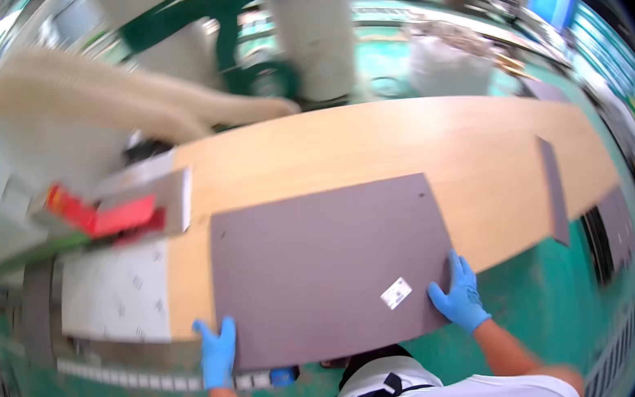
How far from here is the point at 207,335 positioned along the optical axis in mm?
411

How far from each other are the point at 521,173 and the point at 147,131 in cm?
129.5

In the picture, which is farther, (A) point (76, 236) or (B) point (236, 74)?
(B) point (236, 74)

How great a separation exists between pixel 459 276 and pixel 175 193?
75.1 centimetres

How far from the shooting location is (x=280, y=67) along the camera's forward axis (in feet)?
5.29

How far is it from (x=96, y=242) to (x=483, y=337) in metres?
1.04

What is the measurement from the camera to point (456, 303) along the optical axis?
396 millimetres

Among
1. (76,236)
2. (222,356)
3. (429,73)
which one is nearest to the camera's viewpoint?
(222,356)

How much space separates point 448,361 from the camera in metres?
1.08

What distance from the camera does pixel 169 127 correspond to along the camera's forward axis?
789 mm

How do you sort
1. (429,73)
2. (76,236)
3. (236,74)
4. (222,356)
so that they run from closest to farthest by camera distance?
1. (222,356)
2. (76,236)
3. (236,74)
4. (429,73)

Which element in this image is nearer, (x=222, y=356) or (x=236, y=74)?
(x=222, y=356)

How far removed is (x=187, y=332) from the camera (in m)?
0.46

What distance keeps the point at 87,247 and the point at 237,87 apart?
1.37 m

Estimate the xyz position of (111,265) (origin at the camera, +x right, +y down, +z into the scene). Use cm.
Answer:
(-60.2, 19.1, 52.6)

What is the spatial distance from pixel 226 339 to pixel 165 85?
823mm

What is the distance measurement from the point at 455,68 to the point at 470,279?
82.99 inches

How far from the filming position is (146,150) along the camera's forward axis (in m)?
0.82

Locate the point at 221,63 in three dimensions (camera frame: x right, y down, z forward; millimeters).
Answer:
(-621, -915, 1396)

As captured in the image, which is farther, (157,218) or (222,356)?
(157,218)

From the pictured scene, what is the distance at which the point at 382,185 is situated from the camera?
1.980 ft

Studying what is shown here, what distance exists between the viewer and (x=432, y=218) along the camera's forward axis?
22.07 inches

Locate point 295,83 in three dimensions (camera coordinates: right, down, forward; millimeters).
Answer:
(-155, -873, 1746)
